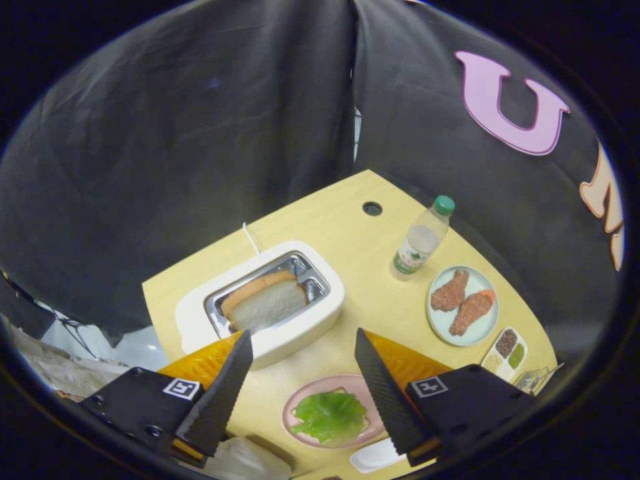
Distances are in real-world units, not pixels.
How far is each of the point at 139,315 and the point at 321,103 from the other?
1330 millimetres

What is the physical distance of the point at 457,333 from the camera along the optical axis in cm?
33.6

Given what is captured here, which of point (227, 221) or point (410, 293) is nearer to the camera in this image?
point (410, 293)

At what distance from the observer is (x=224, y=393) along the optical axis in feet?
0.224

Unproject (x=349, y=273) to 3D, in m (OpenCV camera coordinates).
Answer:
(0.063, 0.080, 0.454)

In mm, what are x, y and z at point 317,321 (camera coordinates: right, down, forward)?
(-3, 107, 234)

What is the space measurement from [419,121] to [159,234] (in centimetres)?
88.3

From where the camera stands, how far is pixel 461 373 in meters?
0.060

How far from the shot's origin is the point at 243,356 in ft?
0.363

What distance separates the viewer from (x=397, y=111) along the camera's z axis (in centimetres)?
52.0

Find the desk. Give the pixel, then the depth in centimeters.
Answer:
[345, 227], 54.0 centimeters

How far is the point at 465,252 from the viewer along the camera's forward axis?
490mm

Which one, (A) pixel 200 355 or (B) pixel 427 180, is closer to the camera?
(A) pixel 200 355

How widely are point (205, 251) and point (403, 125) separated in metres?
0.689

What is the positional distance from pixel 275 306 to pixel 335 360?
0.205 metres

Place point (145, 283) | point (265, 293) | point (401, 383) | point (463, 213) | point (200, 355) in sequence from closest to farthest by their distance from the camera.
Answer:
point (401, 383), point (200, 355), point (265, 293), point (145, 283), point (463, 213)

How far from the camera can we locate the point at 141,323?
83.8 centimetres

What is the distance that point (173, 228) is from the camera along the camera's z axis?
0.588 meters
